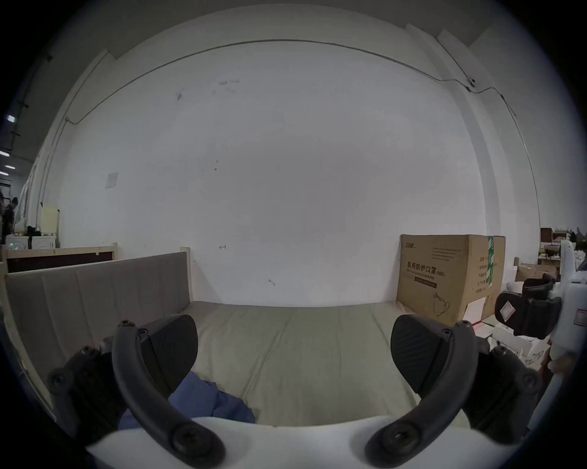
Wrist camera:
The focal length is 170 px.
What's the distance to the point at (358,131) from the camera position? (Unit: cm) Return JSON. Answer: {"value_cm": 112.3}
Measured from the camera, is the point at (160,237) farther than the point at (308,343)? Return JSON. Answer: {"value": true}
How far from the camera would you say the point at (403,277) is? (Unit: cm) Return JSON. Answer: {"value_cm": 107.5}
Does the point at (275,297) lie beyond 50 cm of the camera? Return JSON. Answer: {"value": true}
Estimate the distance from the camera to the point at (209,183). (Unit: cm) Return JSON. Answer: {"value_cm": 109.7}
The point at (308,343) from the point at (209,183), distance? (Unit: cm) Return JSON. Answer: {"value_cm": 115.0}
